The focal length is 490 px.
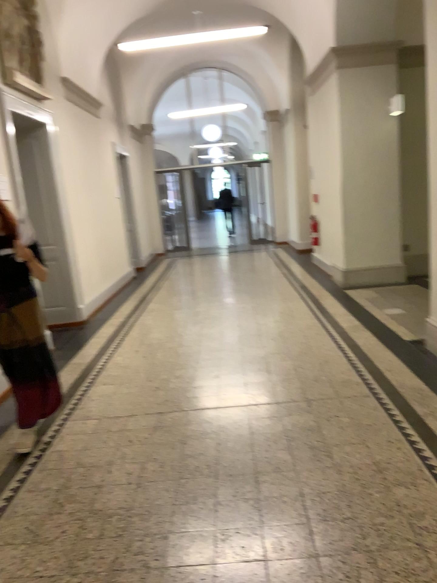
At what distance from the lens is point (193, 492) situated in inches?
93.2

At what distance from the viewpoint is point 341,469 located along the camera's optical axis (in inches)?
95.9

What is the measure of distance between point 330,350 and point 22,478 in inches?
100

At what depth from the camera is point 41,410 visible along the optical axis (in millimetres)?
3094

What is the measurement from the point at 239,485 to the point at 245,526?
0.98 feet

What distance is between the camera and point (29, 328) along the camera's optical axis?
307 cm

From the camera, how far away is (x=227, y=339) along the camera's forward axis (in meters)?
4.77

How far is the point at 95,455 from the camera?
2.80 m

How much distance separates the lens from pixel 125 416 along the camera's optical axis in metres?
3.27

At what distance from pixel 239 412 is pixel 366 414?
79 cm

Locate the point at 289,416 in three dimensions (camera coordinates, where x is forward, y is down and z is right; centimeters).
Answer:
(304, 79, 43)

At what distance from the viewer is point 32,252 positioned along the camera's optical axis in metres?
3.10

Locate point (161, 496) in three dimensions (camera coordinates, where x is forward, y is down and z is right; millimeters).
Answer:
(2355, 996, -278)

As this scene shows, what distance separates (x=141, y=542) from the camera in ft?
6.75

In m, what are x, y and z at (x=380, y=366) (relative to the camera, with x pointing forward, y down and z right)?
(3.66, 0.58, 1.20)

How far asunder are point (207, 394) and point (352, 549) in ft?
5.70

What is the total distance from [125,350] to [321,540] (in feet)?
10.1

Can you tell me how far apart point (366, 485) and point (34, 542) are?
1.52 metres
